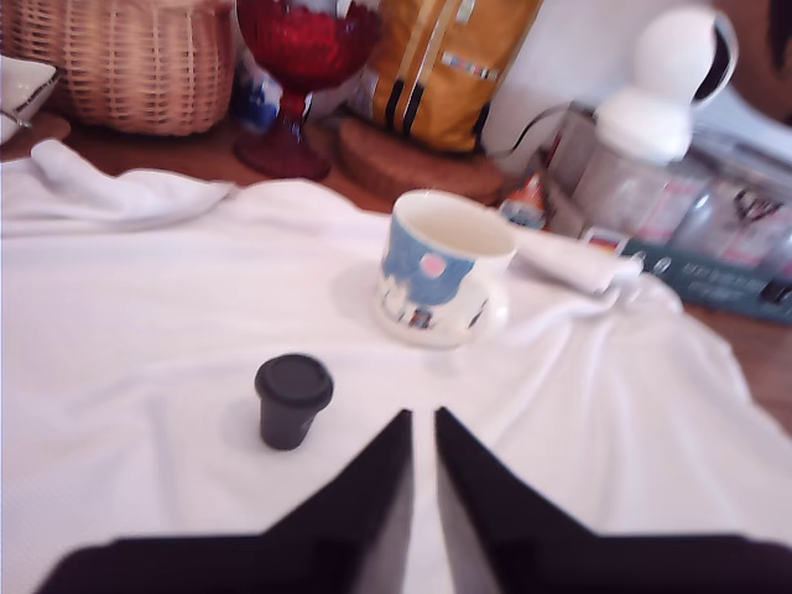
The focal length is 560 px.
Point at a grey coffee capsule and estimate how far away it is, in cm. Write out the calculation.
Pixel: (292, 399)
Endpoints: (290, 353), (301, 443)
Span in the image = sqrt((301 - 290)**2 + (443 - 353)**2) = 91 px
Actual span ~ 4.5 cm
Distance from the camera = focal length * actual span / span in the image = 560 * 4.5 / 91 = 27.7 cm
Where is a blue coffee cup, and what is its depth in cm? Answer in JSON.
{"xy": [439, 266], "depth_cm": 32.9}
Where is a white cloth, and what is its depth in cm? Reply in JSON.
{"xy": [147, 311], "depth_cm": 33.1}
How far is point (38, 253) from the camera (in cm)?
34.1
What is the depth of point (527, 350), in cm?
40.2
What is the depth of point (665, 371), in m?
0.434
